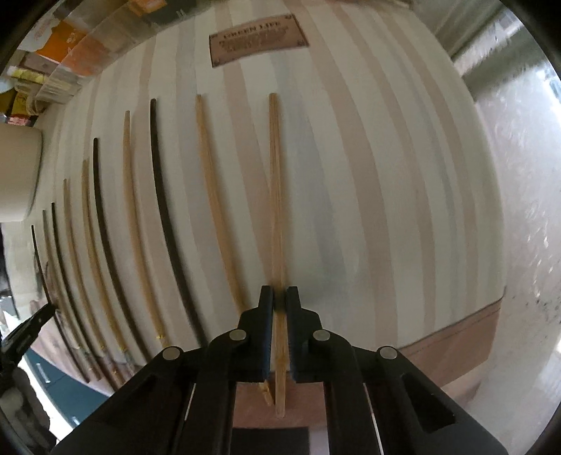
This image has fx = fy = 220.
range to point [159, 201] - 12.5 centimeters
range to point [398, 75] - 10.2 centimeters
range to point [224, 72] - 11.2 centimeters
